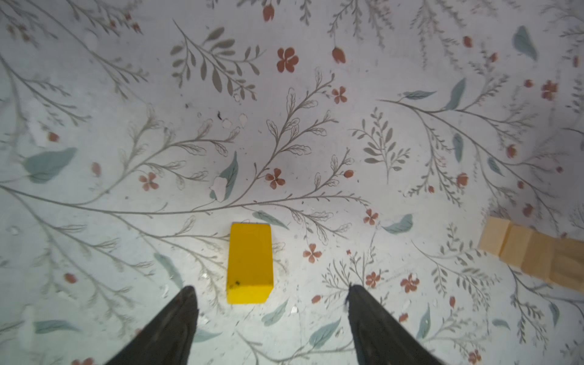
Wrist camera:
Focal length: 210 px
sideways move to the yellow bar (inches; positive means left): 0.6
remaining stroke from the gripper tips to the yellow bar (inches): 1.4
